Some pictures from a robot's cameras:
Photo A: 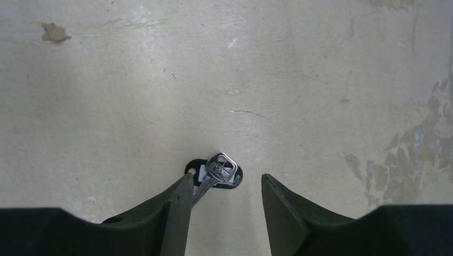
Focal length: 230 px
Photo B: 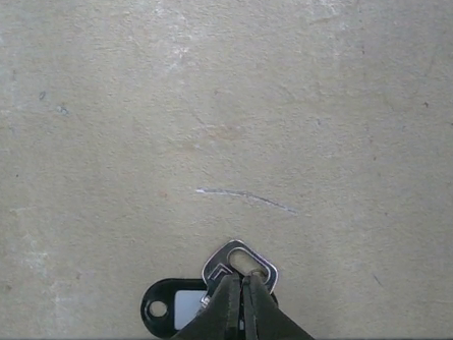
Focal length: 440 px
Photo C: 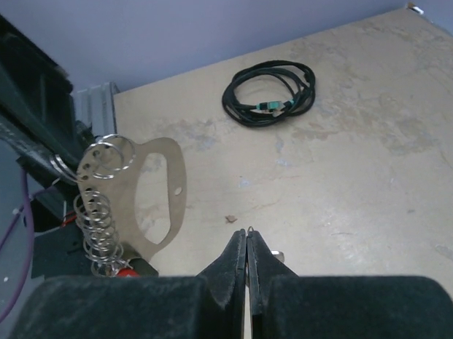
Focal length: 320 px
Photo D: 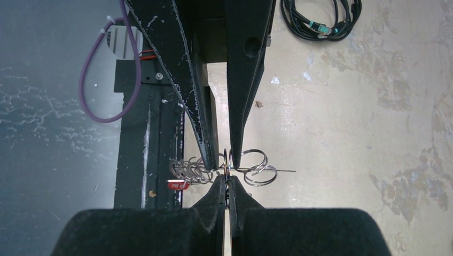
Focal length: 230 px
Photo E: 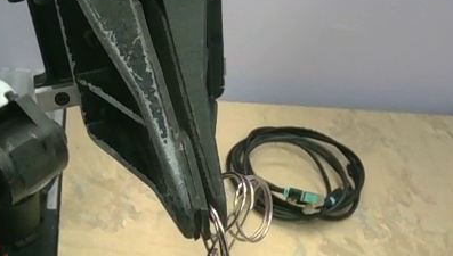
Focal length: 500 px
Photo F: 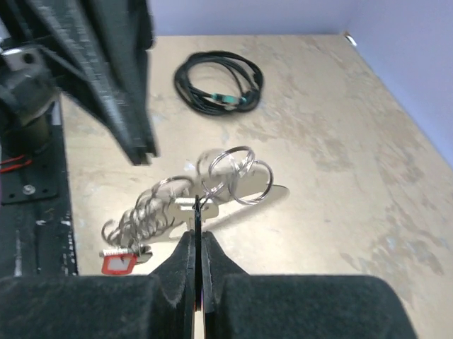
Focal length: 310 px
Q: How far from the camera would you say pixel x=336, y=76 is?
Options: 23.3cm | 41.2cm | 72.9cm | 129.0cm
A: 72.9cm
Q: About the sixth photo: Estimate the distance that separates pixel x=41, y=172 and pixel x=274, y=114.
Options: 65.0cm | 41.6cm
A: 41.6cm
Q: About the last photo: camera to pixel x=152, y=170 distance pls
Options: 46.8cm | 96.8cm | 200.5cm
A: 46.8cm
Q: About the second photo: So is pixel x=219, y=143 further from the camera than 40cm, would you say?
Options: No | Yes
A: No
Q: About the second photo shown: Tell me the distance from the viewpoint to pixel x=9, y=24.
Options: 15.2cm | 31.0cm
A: 15.2cm
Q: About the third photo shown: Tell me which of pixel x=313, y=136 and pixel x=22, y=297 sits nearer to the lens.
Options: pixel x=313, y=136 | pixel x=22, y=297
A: pixel x=22, y=297
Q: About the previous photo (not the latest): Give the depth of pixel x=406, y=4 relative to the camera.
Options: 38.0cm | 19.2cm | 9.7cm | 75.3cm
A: 75.3cm
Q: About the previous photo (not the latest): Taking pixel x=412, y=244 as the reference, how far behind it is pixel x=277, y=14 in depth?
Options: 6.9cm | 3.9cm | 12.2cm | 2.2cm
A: 12.2cm
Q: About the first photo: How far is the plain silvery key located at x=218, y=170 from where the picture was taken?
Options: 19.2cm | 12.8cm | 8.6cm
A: 19.2cm
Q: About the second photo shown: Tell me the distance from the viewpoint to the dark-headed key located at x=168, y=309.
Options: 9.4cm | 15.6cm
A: 15.6cm
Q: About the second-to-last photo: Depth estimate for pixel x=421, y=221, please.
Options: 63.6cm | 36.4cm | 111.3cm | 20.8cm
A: 63.6cm
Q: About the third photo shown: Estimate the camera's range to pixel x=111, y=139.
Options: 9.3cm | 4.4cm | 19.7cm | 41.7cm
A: 19.7cm
